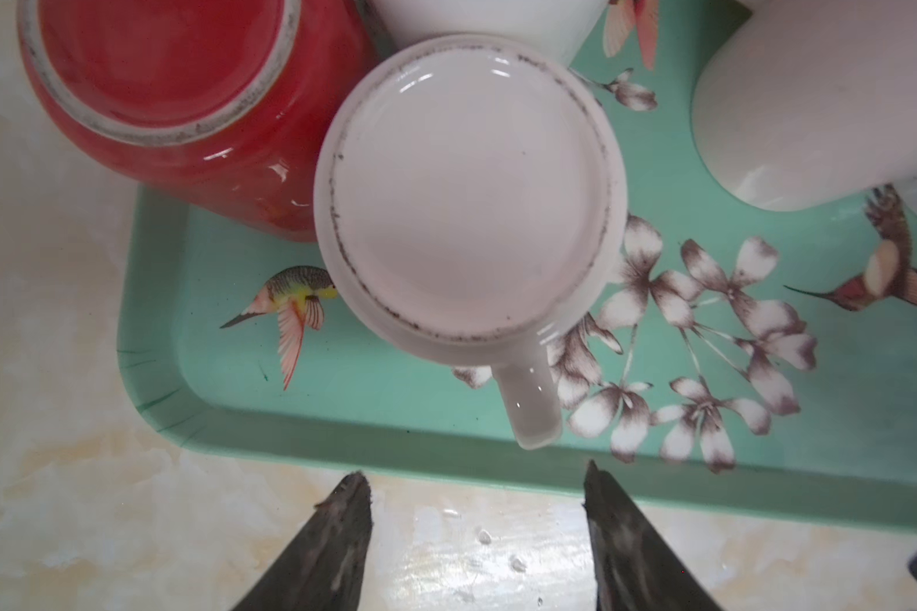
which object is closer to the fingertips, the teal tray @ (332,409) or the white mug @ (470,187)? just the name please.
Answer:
the white mug
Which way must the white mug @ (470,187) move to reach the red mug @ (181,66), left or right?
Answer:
left
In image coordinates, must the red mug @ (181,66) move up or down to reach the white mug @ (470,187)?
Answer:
down
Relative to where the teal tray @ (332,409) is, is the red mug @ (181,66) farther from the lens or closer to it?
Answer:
closer
